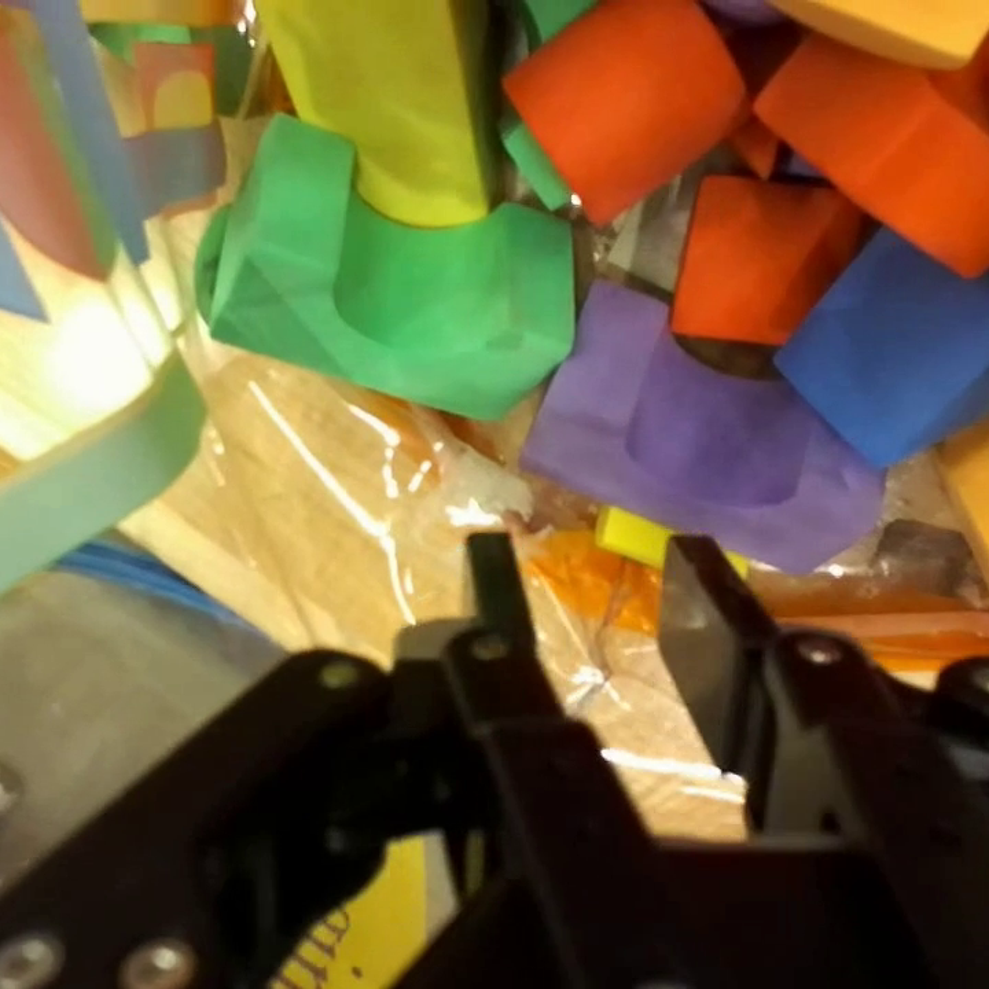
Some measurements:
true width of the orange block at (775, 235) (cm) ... 3.3
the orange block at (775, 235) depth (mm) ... 216
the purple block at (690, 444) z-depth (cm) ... 23.5
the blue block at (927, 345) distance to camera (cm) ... 20.1
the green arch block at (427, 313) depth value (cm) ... 22.7
